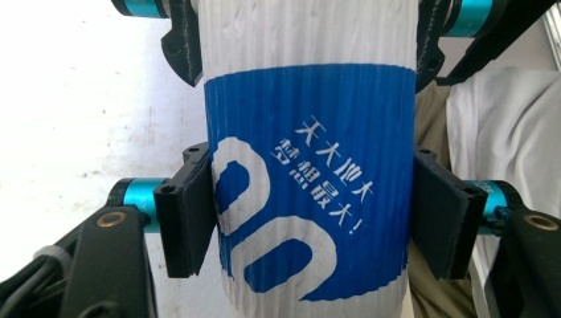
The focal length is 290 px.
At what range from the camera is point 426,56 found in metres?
0.09

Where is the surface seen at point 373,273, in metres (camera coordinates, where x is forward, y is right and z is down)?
(0.074, 0.024, 0.030)

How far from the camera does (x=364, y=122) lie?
0.210 ft

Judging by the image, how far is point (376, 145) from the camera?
0.07m

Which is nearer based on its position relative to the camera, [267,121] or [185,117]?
[267,121]

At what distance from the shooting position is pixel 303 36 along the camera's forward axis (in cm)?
5.6

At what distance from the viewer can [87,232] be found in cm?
6.1

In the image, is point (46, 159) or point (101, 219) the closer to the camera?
point (101, 219)

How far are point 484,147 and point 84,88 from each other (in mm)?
352

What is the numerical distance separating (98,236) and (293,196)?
0.04 meters

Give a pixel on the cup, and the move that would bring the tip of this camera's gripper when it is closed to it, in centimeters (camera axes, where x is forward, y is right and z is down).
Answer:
(311, 192), offset (-4.8, -0.3, 0.0)

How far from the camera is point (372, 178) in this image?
0.221 ft

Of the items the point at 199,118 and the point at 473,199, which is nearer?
the point at 473,199

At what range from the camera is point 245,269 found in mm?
77

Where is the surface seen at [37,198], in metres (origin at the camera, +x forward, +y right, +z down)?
(0.189, -0.161, 0.026)

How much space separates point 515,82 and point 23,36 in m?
0.45

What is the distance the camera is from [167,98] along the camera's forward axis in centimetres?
21.5
